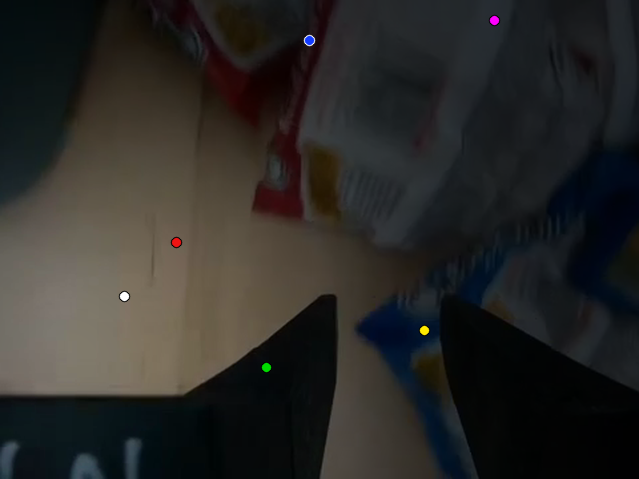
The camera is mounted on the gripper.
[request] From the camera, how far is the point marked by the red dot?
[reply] That's 7 in.
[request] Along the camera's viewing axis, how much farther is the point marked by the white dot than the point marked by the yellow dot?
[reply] Around 2 in deeper.
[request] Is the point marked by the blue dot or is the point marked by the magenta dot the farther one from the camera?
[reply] That would be the point marked by the blue dot.
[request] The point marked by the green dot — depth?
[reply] 3 in from the camera.
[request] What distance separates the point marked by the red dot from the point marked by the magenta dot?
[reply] About 5 in, straight-line.
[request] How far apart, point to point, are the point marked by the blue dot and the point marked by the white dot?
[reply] Roughly 5 in in a straight line.
